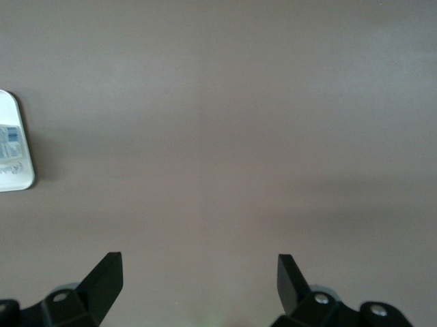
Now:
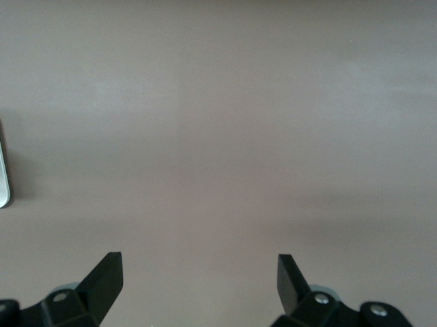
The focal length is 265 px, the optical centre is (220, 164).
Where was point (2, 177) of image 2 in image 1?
[25, 158]
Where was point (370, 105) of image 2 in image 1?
[400, 74]
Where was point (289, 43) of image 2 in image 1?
[314, 10]
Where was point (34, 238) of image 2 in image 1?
[59, 218]
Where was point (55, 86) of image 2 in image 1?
[73, 65]
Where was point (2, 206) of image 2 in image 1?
[27, 187]
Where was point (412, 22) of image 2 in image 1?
out of view
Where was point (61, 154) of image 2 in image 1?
[82, 134]
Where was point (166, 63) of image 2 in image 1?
[185, 36]
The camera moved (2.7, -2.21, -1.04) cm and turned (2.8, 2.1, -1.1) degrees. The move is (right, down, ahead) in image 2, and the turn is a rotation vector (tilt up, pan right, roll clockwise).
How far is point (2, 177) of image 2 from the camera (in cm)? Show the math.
Same point in image 1: (25, 158)
Lens distortion: small
Without the rotation = (25, 158) rotated by (-2.8, -2.1, 1.1) degrees = (10, 167)
Parallax in y = 167 - 177 = -10 px
Pixels from centre = 167 - 164 = 3 px
Depth = (focal length * move down - pixels from centre * move ahead) / parallax = (265 * (-2.21) - 3 * (-1.04)) / (-10) = (-585.65 - (-3.12)) / (-10) = -582.53 / (-10) = 58.3 cm
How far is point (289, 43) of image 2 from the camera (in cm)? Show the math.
Same point in image 1: (314, 10)
Lens distortion: small
Without the rotation = (314, 10) rotated by (-2.8, -2.1, 1.1) degrees = (304, 30)
Parallax in x = 304 - 289 = 15 px
Pixels from centre = 304 - 220 = 84 px
Depth = (focal length * move right - pixels from centre * move ahead) / parallax = (265 * 2.7 - 84 * (-1.04)) / 15 = (715.5 - (-87.36)) / 15 = 802.86 / 15 = 53.5 cm
